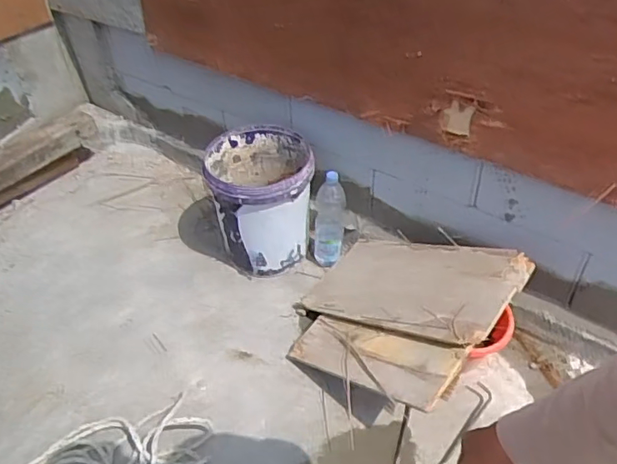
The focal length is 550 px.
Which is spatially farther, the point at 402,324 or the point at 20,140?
the point at 20,140

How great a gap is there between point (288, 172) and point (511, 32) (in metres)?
0.715

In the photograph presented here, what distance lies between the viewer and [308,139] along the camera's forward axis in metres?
1.506

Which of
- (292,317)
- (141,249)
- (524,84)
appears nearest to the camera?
(524,84)

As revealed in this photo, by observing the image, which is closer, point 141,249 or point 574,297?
point 574,297

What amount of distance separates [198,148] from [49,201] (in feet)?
1.698

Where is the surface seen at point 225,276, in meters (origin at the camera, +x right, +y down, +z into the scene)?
(-0.241, 0.130, 1.595)

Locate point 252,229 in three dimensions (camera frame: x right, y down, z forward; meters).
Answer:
(-0.148, -0.005, 1.447)

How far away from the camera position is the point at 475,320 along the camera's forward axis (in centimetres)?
114.5

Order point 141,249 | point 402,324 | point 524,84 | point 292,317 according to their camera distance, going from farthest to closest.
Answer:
point 141,249
point 292,317
point 402,324
point 524,84

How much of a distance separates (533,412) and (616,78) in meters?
0.763

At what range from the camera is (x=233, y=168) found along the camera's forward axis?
1584mm

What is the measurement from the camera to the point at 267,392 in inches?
52.38

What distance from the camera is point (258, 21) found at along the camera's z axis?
1.356m

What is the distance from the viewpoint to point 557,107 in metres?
1.090

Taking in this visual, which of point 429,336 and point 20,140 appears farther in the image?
point 20,140

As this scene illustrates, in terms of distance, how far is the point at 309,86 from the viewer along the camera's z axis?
4.666 ft

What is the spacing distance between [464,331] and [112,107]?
1.580 m

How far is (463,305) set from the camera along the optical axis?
1.183m

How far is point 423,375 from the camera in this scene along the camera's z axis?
1123 millimetres

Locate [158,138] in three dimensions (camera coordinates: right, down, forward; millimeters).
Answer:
(-539, -333, 1967)

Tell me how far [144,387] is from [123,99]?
1.133m

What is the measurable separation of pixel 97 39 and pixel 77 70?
0.713 feet
